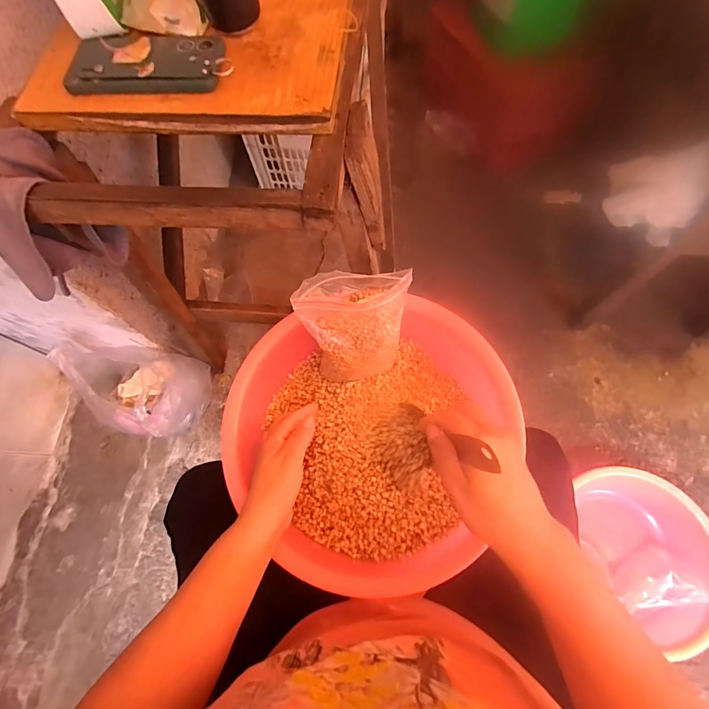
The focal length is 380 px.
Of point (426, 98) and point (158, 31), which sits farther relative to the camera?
point (426, 98)

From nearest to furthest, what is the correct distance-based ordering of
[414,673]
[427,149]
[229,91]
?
[414,673] → [229,91] → [427,149]

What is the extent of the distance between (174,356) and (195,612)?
0.678 m

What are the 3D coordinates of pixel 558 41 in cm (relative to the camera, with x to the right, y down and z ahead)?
(57.2, -87.9, 106.2)

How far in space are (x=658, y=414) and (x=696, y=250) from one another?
15.21 inches

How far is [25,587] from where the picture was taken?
0.823 metres

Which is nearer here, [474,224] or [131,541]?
[131,541]

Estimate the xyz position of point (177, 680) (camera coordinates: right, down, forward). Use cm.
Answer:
(-13.4, 24.8, 28.8)

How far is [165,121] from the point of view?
39.7 centimetres

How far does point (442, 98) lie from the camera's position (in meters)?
1.264

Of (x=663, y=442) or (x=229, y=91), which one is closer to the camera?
(x=229, y=91)

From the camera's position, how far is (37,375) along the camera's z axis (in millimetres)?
1021

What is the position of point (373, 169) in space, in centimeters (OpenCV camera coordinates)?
(2.4, -22.5, 45.9)

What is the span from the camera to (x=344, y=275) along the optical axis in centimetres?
39.8

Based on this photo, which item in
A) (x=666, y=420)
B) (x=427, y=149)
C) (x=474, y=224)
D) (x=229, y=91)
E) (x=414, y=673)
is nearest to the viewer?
(x=414, y=673)

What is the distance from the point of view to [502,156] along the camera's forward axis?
119.4 cm

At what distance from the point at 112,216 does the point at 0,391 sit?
3.140 ft

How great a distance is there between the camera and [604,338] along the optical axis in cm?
98.5

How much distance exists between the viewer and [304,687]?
236 mm

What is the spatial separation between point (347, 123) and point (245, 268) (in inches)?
29.53

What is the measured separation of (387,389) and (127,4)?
514 mm

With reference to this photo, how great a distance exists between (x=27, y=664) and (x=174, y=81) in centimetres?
111.7

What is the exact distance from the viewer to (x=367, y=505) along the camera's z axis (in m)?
0.402
